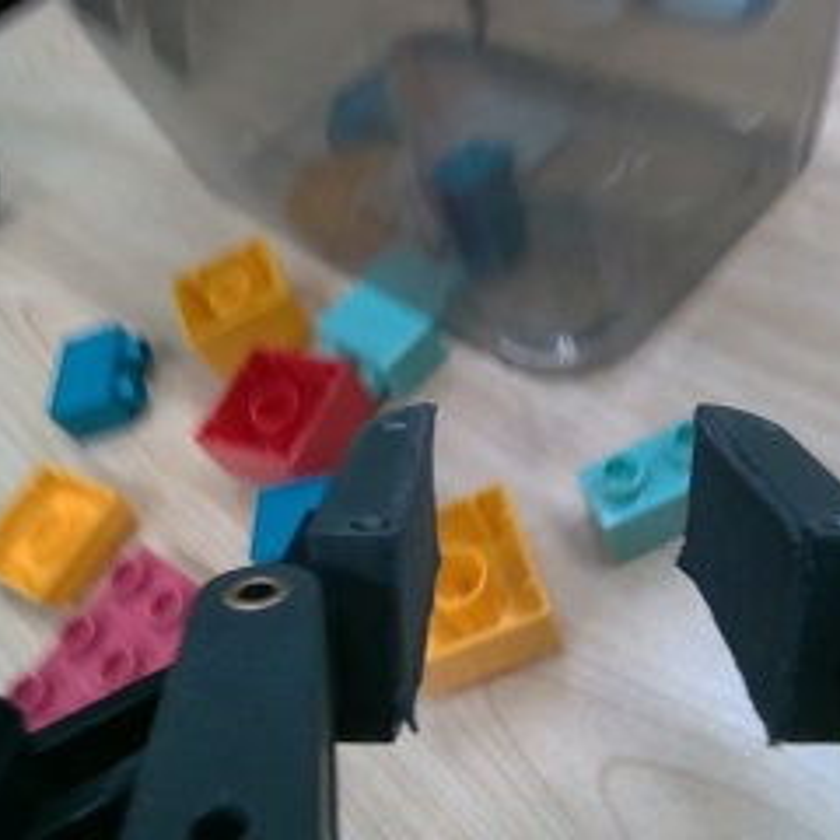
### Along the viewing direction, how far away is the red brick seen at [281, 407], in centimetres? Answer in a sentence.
Along the camera's viewing axis, the red brick seen at [281, 407] is 19.7 cm out.

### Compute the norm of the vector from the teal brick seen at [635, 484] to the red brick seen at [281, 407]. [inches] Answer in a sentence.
The segment joining the teal brick seen at [635, 484] and the red brick seen at [281, 407] has a length of 3.8 in.

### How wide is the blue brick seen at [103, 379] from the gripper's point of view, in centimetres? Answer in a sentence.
The width of the blue brick seen at [103, 379] is 2.8 cm.

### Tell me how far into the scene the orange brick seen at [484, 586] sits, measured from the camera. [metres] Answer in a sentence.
The camera sees the orange brick seen at [484, 586] at a depth of 0.149 m.

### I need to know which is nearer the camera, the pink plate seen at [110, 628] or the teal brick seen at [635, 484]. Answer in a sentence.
The pink plate seen at [110, 628] and the teal brick seen at [635, 484] differ in depth, and the closer of them is the teal brick.

